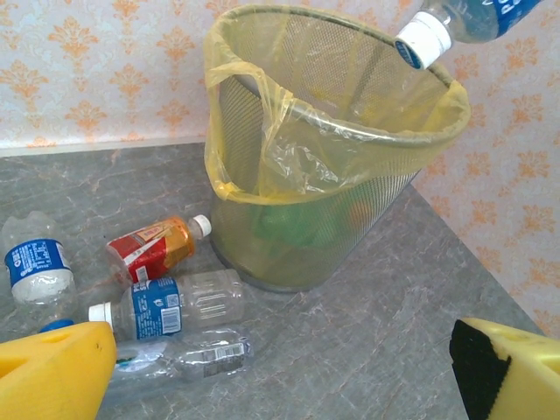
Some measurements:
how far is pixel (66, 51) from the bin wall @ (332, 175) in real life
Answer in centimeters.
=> ~44.7 cm.
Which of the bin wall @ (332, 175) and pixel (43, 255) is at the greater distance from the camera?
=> Pixel (43, 255).
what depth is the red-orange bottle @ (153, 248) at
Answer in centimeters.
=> ~40.1 cm.
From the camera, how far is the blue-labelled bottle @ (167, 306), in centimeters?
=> ~35.8 cm.
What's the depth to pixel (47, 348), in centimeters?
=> ~7.6 cm.
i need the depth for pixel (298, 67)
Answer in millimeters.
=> ~459 mm.
